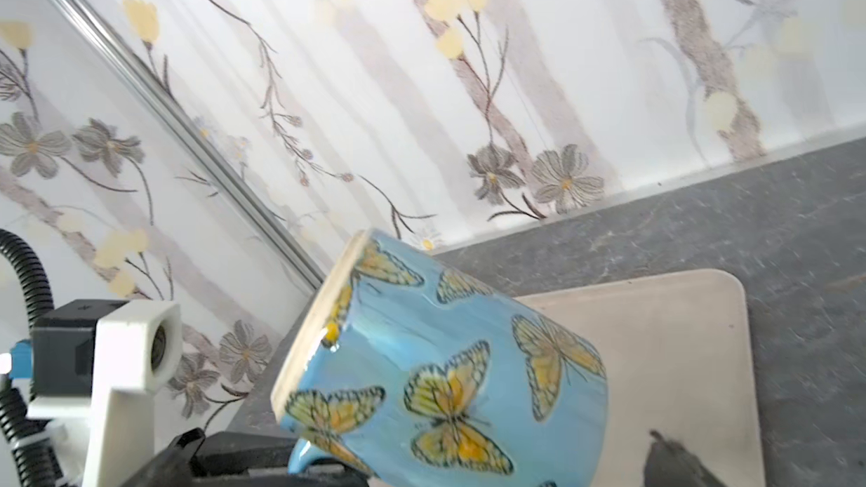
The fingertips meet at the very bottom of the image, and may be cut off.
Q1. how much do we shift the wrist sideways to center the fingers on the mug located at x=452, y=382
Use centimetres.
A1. 1.4 centimetres to the right

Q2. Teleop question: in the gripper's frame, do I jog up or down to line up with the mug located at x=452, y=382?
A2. down

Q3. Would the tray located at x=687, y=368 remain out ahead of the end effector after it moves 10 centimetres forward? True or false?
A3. true

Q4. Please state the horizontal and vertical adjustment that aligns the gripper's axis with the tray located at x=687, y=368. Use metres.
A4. 0.231 metres to the right, then 0.209 metres down

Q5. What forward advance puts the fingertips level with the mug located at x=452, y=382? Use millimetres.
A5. 59 millimetres

